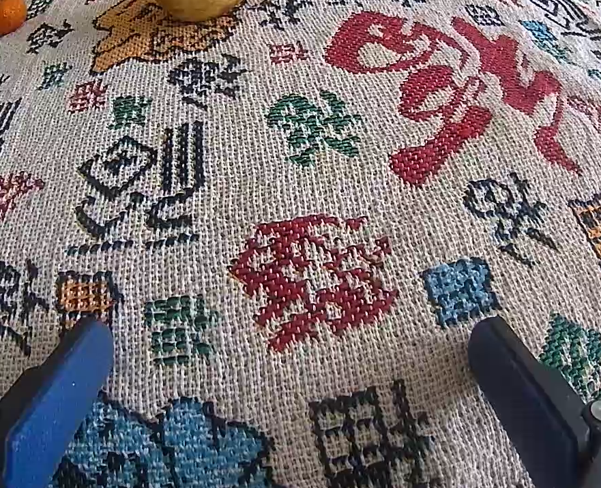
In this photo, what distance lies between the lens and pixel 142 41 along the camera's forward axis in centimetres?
18.6

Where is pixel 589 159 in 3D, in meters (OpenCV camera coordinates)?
(0.125, -0.033, 0.148)

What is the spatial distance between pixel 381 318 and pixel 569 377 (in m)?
0.063

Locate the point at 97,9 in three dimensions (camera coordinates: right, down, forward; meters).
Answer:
(-0.129, -0.145, 0.212)

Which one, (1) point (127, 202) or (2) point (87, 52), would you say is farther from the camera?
(2) point (87, 52)

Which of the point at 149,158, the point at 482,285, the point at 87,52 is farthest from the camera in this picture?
the point at 87,52

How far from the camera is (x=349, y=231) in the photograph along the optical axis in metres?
0.131

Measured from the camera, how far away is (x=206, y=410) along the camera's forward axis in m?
0.101

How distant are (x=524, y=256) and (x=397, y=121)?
0.235 ft

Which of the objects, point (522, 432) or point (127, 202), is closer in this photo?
point (522, 432)

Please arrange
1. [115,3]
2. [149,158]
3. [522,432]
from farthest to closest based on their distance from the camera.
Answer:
[115,3], [149,158], [522,432]

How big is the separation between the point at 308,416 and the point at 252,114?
0.111m

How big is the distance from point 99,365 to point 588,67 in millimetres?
274

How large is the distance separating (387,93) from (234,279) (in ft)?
0.335

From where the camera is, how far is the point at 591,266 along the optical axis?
123mm

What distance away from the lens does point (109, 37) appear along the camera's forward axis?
0.190 m

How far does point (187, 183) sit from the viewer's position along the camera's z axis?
140mm

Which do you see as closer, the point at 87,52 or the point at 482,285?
the point at 482,285

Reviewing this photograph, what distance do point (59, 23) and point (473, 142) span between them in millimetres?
244

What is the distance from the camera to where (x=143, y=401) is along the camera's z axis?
101 millimetres

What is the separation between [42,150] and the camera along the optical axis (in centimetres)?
14.8

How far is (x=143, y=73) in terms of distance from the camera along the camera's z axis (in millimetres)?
172

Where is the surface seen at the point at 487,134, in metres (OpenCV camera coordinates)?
(0.075, -0.042, 0.153)
